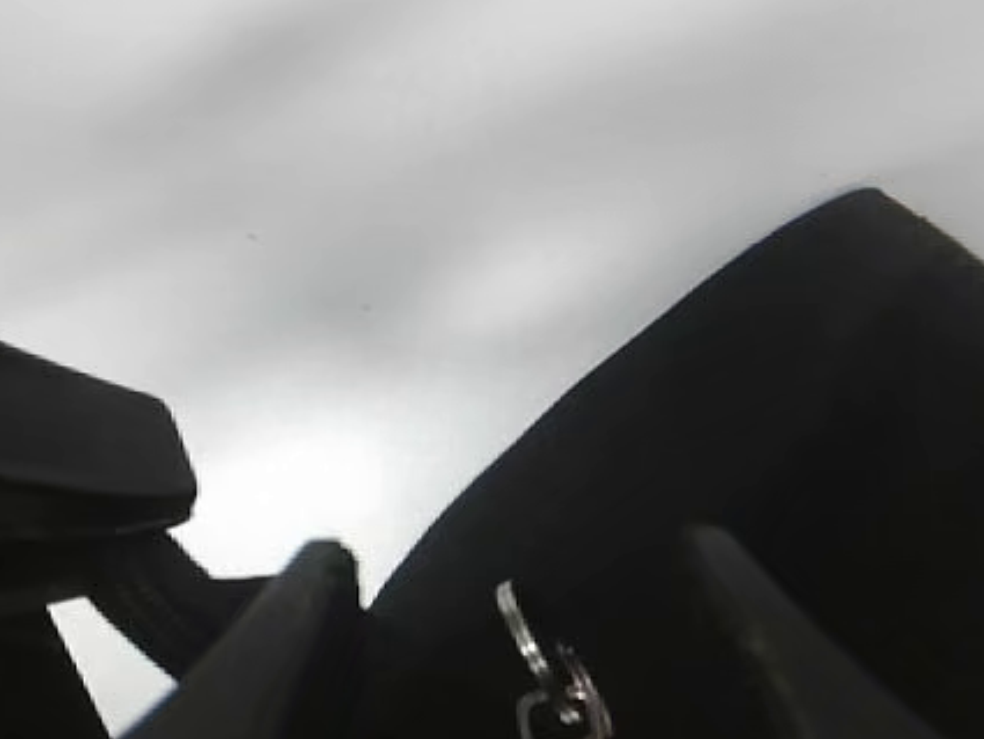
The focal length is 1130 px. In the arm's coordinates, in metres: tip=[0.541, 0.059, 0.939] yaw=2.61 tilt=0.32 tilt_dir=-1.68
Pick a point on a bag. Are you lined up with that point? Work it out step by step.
Bag: at (779, 647)
Going straight down, the gripper lands at: (592, 411)
Error right in the picture: about 0.024 m
Error up in the picture: about 0.008 m (as if seen from straight overhead; perspective puts the point's pixel below the landing spot)
Picture right, in the arm's axes = (cos(yaw), sin(yaw)) = (cos(2.61), sin(2.61)) = (-0.862, 0.507)
Picture up, in the arm's axes = (-sin(yaw), cos(yaw)) = (-0.507, -0.862)
Move = error right * picture right + error up * picture up = 0.024 * (-0.862, 0.507) + 0.008 * (-0.507, -0.862) = (-0.025, 0.005) m
Goal = tip + move = (0.541, 0.059) + (-0.025, 0.005) = (0.516, 0.064) m
Length of the move = sqrt((-0.025)^2 + 0.005^2) = 0.025 m
Lined up (within 0.02 m)? 0.025 >= 0.02, so no
